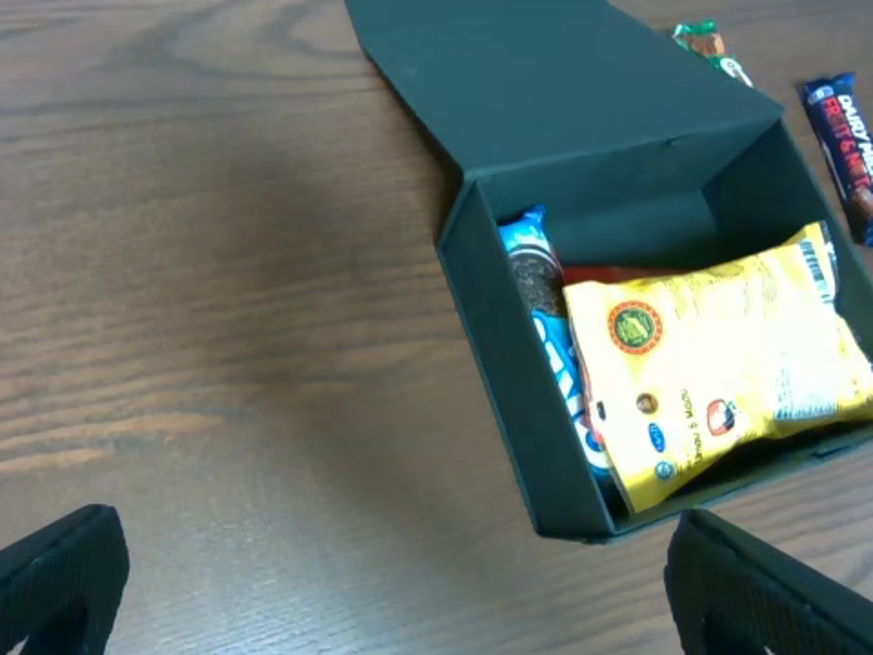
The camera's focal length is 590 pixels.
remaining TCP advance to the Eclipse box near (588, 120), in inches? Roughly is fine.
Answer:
Around 11 in
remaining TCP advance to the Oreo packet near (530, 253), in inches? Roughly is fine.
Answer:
Around 9 in
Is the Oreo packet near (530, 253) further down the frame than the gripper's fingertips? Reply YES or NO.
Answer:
NO
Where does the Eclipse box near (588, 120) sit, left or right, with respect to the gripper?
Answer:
Right
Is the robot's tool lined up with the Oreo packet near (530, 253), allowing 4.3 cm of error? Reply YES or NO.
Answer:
NO
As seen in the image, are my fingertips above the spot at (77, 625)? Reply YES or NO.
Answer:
YES
